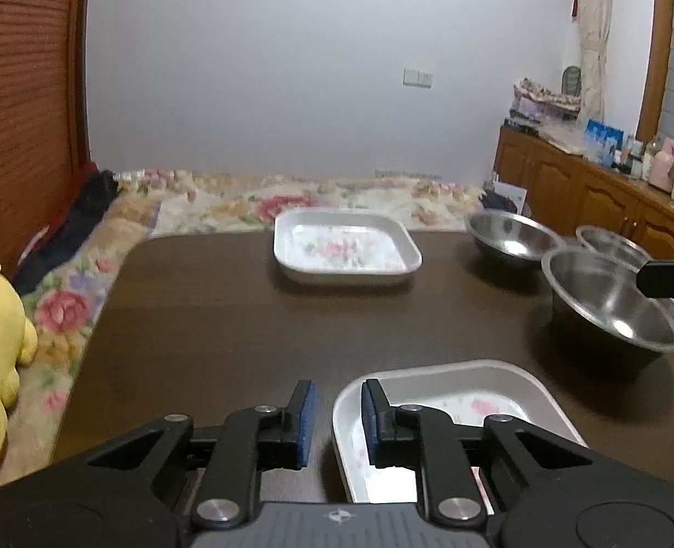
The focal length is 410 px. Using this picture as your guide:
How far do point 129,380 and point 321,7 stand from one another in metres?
2.024

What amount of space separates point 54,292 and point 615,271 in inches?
34.10

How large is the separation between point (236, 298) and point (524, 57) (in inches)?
94.03

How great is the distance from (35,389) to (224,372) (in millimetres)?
456

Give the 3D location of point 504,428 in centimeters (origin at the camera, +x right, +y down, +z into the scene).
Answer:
(3.8, 3.5, 8.3)

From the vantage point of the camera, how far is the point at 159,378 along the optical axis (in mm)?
254

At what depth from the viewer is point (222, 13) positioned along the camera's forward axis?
5.370ft

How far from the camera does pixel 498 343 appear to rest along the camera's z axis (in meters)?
0.318

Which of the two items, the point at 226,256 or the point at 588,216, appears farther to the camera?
the point at 588,216

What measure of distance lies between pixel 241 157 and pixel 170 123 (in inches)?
16.60

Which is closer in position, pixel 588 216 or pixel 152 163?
pixel 588 216

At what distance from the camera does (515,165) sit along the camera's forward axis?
6.770ft

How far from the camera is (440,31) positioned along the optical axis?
1.856 metres

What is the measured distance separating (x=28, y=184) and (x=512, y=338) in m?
1.037

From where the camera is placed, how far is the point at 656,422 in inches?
9.39

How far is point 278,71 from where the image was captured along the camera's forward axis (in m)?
1.849

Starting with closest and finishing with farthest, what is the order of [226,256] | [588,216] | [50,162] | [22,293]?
[226,256]
[22,293]
[50,162]
[588,216]

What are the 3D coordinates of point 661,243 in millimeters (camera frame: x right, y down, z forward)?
(1167, -128, 1127)

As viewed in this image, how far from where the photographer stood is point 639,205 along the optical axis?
1.229m

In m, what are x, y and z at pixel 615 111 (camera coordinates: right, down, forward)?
(1.469, -0.887, 1.669)

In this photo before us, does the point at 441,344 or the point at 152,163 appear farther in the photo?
the point at 152,163

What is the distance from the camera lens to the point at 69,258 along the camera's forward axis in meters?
0.739

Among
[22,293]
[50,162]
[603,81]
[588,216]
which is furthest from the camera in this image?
[603,81]
